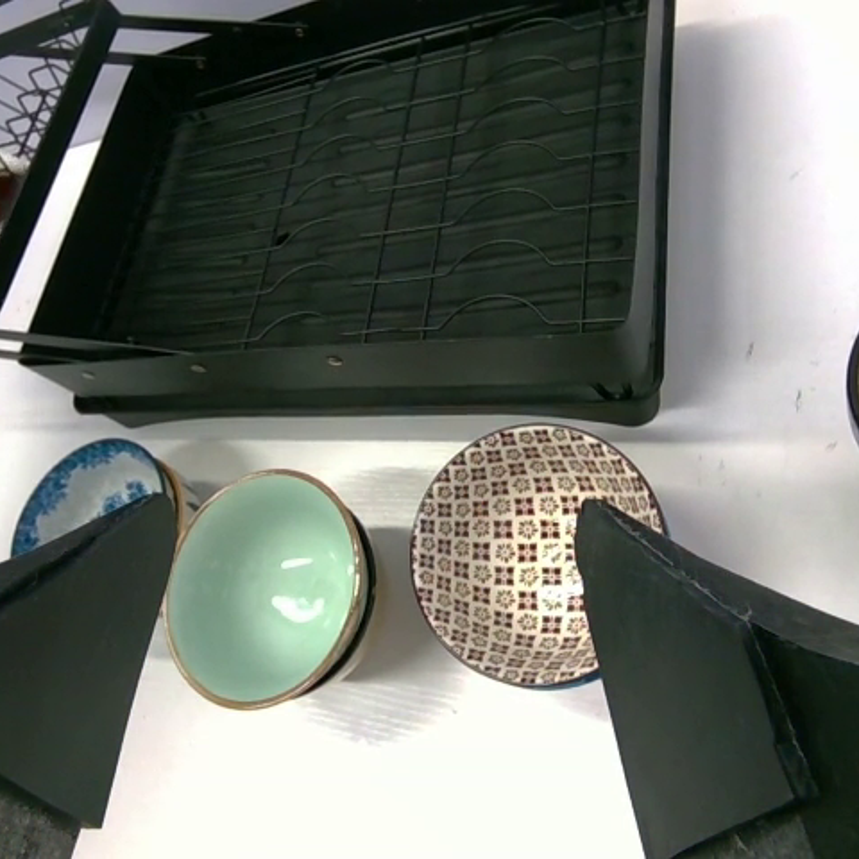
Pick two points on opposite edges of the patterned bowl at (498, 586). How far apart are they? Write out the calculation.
Real size ≈ 11.6 cm
Opposite edges: (473, 667), (581, 431)
Apparent size = √((581 − 473)² + (667 − 431)²) = 260 px
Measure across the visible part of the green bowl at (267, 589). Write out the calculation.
Real size ≈ 11.8 cm
Opposite edges: (265, 473), (265, 705)
Apparent size = 705 − 473 = 232 px
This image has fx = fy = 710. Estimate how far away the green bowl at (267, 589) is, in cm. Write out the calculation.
Depth = focal length × real size ÷ apparent size = 710 × 11.8 ÷ 232 = 36.1 cm
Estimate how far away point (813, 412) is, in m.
0.356
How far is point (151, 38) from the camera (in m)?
0.550
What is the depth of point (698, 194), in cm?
42.9
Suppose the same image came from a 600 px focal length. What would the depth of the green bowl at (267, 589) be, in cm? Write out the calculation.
Depth = focal length × real size ÷ apparent size = 600 × 11.8 ÷ 232 = 30.5 cm
